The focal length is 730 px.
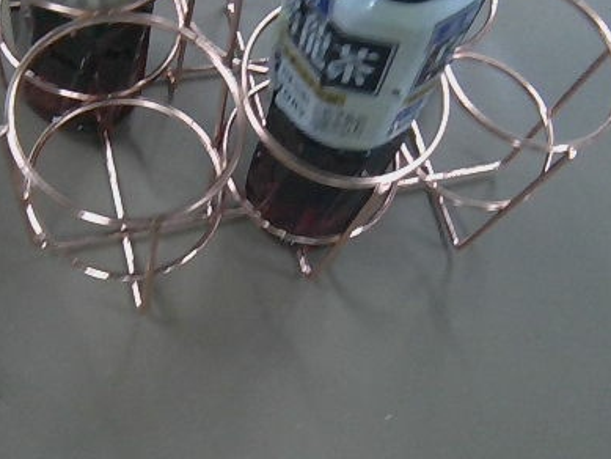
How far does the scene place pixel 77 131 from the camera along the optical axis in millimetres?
376

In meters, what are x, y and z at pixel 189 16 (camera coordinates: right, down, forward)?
(-0.063, -0.114, 0.402)

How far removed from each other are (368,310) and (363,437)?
0.224 ft

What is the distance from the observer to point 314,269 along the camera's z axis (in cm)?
39.2

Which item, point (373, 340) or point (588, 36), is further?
point (588, 36)

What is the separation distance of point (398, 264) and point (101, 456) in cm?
18.9

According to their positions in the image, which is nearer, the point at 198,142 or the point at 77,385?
the point at 77,385

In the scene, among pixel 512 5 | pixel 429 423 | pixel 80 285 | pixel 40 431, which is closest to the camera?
pixel 40 431

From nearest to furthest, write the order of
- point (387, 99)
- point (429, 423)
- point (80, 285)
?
point (387, 99)
point (80, 285)
point (429, 423)

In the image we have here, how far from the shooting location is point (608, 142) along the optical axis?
19.46 inches

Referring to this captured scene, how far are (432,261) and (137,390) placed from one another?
18.1 cm

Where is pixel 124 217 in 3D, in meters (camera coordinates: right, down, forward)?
(-0.092, -0.006, 0.368)

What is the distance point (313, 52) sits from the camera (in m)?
0.26

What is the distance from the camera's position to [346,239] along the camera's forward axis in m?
0.37

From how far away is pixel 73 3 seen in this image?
0.31m

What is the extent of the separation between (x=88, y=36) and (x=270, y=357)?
0.573ft

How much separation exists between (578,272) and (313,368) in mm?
185

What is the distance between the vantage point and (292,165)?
0.31 meters

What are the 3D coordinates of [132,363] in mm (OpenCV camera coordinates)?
(-83, 64, 344)

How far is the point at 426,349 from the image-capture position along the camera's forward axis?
40.0 cm

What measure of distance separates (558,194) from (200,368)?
0.25 meters

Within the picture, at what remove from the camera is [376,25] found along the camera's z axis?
0.24m

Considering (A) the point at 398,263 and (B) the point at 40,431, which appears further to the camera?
(A) the point at 398,263
